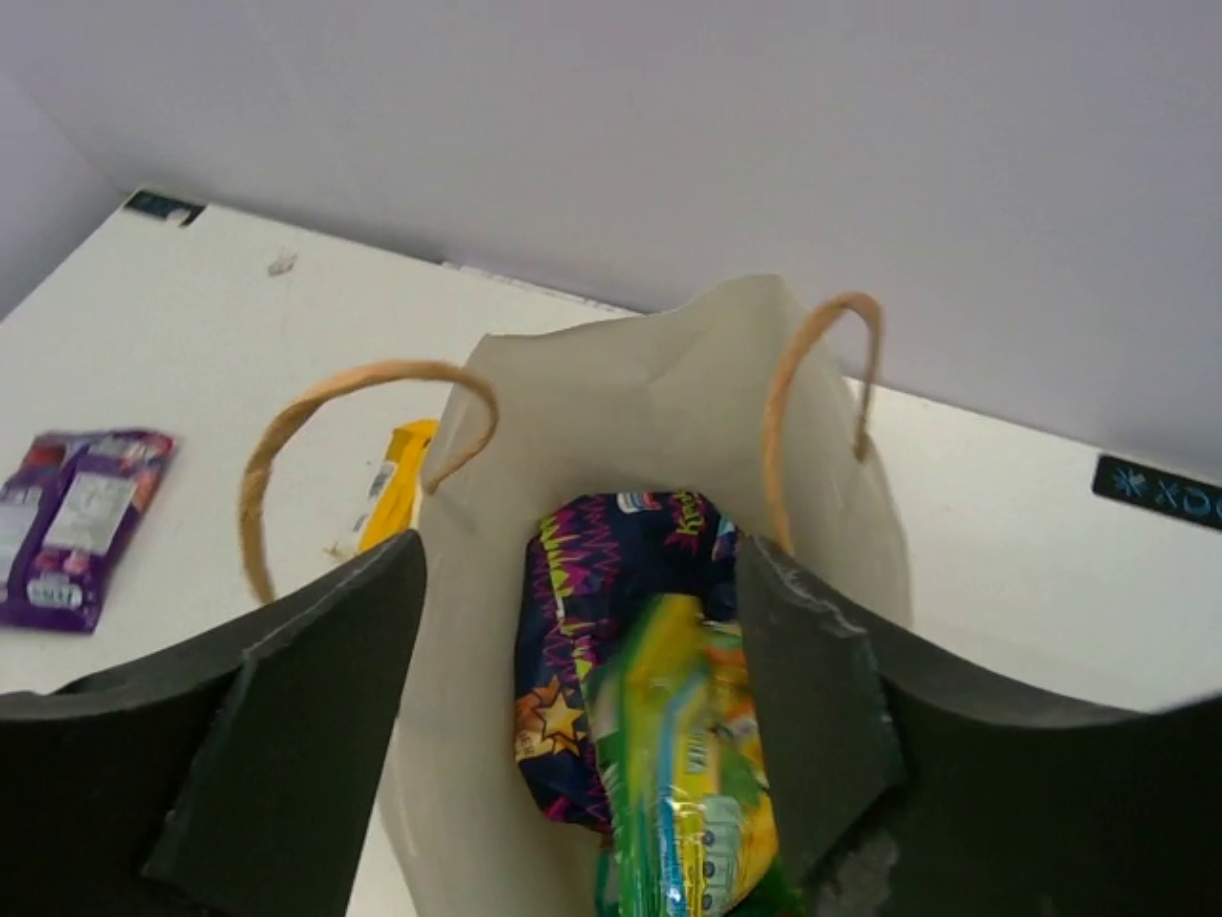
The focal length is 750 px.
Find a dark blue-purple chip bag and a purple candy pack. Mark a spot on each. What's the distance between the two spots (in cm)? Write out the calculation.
Dark blue-purple chip bag: at (608, 553), depth ~ 33.2 cm
Purple candy pack: at (79, 495), depth ~ 58.7 cm
Offset in the image plane ~ 42.2 cm
Depth offset = 58.7 - 33.2 = 25.5 cm
Straight-line distance = sqrt(offset in the image plane**2 + depth offset**2) = sqrt(42.2**2 + 25.5**2) = 49.3 cm
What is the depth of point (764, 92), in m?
0.408
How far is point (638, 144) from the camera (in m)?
0.480
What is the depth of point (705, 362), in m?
0.292
